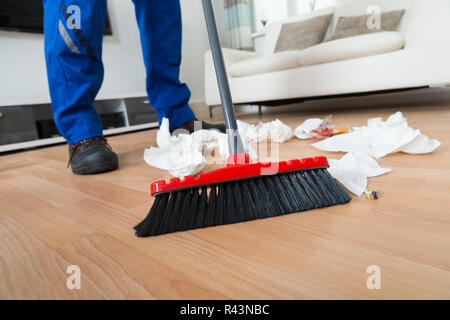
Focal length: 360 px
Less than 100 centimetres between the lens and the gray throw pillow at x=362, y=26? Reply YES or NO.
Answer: NO
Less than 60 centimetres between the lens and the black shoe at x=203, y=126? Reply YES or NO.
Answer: NO
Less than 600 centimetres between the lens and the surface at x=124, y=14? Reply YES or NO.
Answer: YES
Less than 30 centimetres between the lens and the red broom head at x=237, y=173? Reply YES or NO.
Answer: NO
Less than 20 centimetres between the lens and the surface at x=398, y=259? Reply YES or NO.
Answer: NO
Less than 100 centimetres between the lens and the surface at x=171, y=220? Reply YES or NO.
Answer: YES
